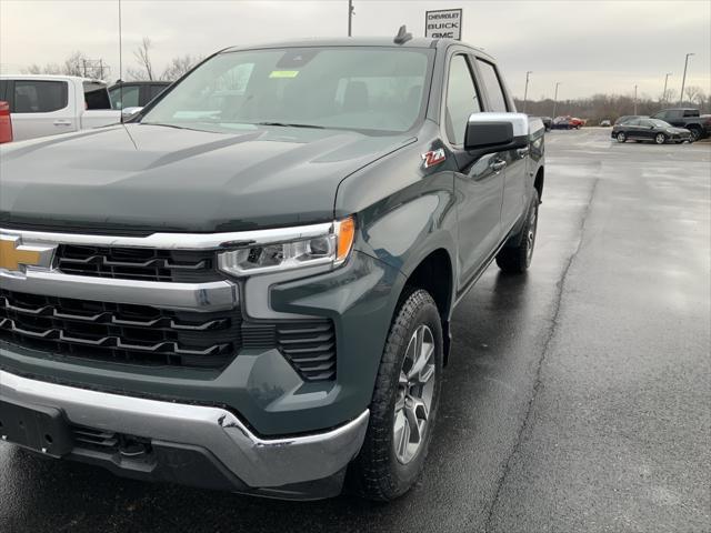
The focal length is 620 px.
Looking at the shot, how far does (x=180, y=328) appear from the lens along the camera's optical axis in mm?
1856

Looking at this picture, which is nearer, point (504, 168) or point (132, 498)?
point (132, 498)

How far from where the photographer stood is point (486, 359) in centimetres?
409

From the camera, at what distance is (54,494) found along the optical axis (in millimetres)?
2568

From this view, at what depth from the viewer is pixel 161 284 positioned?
1799 millimetres

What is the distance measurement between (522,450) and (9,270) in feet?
7.67

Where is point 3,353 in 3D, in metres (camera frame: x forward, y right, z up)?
(2.05, -1.17, -0.29)

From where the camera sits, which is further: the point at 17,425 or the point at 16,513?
the point at 16,513

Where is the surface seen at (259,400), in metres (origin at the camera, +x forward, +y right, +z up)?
(1.81, -0.28, -0.39)

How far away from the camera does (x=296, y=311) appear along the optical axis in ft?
6.01

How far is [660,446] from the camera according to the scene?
9.95 feet

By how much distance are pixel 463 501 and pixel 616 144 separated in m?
34.9

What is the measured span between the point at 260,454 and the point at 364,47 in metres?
2.49

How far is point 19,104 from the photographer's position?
371 inches

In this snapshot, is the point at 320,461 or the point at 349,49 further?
the point at 349,49

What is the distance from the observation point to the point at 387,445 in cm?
224

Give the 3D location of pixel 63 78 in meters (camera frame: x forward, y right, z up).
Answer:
(9.48, -4.49, 2.90)

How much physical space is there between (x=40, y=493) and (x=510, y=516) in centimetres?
195

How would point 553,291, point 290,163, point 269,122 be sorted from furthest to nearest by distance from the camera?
point 553,291, point 269,122, point 290,163

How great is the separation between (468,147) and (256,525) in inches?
75.4

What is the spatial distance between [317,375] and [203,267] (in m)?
0.48

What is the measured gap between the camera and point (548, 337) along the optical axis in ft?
14.8

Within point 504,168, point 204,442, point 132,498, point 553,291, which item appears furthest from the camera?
point 553,291
